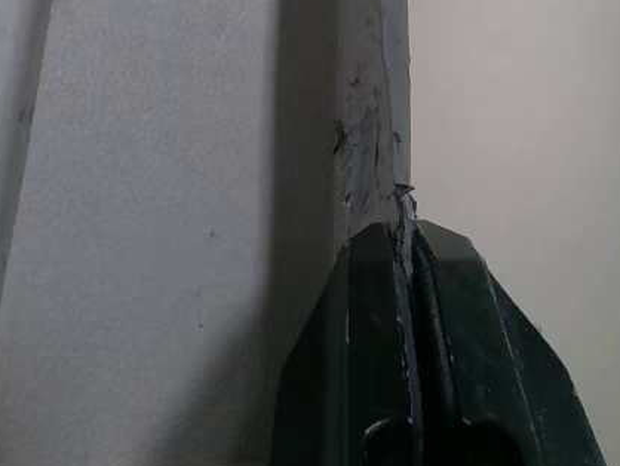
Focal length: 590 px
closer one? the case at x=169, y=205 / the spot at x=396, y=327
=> The spot at x=396, y=327
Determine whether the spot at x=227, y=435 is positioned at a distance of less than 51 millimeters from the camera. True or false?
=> False
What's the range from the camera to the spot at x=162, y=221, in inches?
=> 4.0 inches
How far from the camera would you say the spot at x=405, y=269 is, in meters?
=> 0.078 meters
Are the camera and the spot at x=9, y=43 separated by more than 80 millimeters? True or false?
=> True
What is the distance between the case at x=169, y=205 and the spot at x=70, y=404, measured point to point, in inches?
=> 1.4 inches
